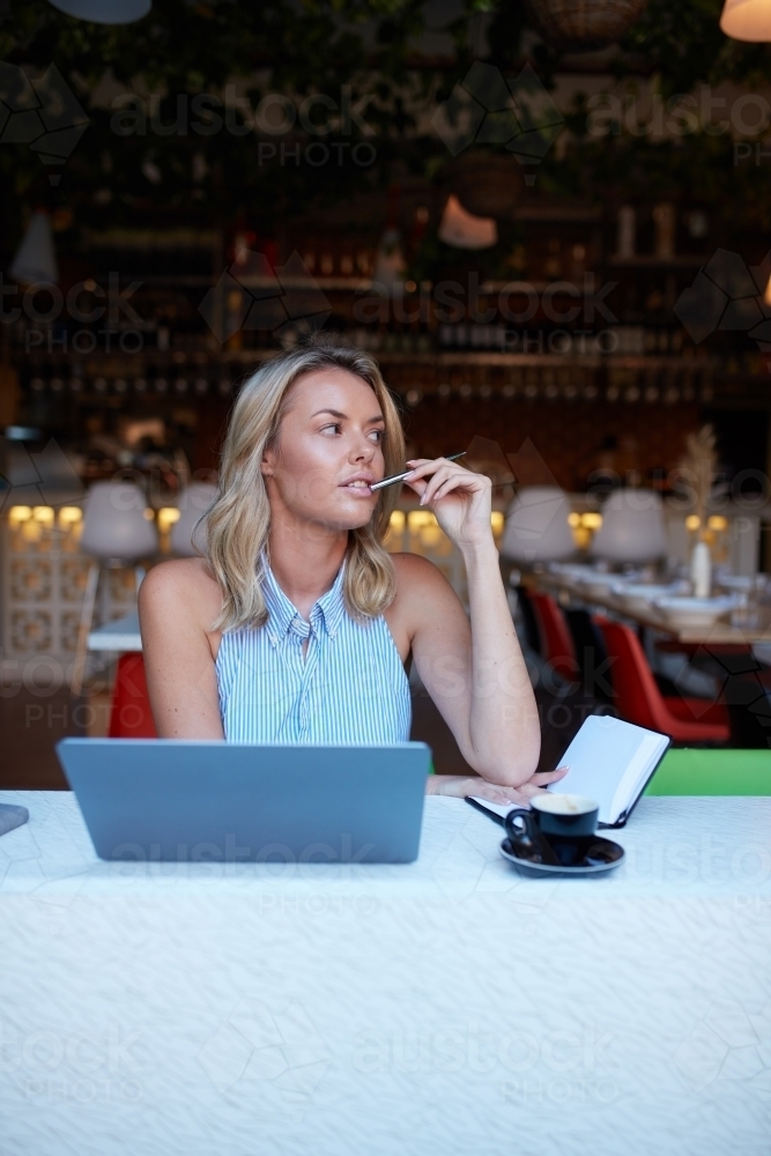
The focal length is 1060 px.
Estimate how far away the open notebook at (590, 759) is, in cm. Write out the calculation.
Edge pixels: (501, 825), (644, 728)
True size ~ 18.9 cm
Apparent size = sqrt((644 - 501)**2 + (825 - 728)**2) = 173 px
Depth = focal length * true size / apparent size = 1060 * 18.9 / 173 = 115.8 cm
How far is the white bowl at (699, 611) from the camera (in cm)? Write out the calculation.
Edge pixels: (653, 603), (736, 602)
True size ~ 26.6 cm
Apparent size = sqrt((736 - 653)**2 + (603 - 602)**2) = 83 px
Depth = focal length * true size / apparent size = 1060 * 26.6 / 83 = 339.7 cm
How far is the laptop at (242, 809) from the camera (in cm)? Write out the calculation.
Edge pixels: (72, 790), (425, 793)
True size ~ 29.8 cm
Apparent size = sqrt((425 - 72)**2 + (793 - 790)**2) = 353 px
Depth = focal length * true size / apparent size = 1060 * 29.8 / 353 = 89.5 cm
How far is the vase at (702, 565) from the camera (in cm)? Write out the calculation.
Edge pixels: (700, 540), (700, 598)
True size ~ 21.3 cm
Apparent size = 598 - 540 = 58 px
Depth = focal length * true size / apparent size = 1060 * 21.3 / 58 = 389.3 cm
